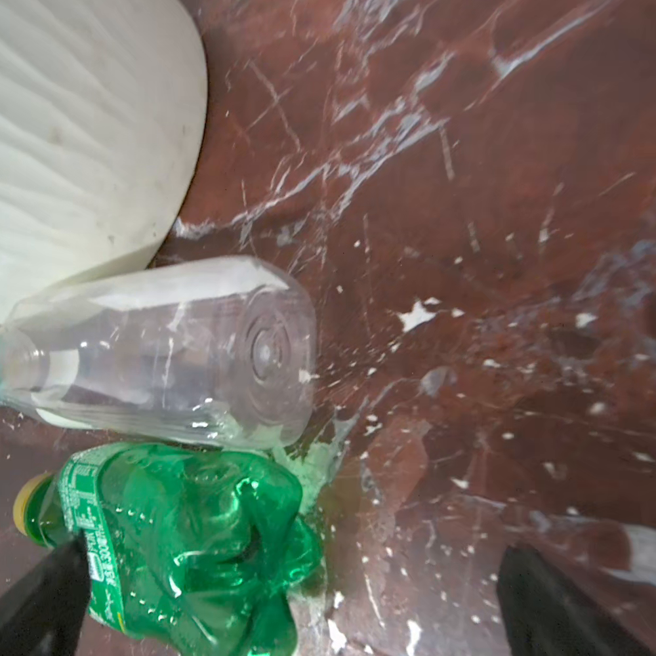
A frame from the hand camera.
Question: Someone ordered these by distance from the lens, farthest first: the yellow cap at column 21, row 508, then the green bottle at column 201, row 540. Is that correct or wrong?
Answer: Correct

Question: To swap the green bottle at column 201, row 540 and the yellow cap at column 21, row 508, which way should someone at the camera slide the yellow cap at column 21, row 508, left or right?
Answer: Right

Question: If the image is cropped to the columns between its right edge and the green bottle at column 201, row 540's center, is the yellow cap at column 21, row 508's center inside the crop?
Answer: No

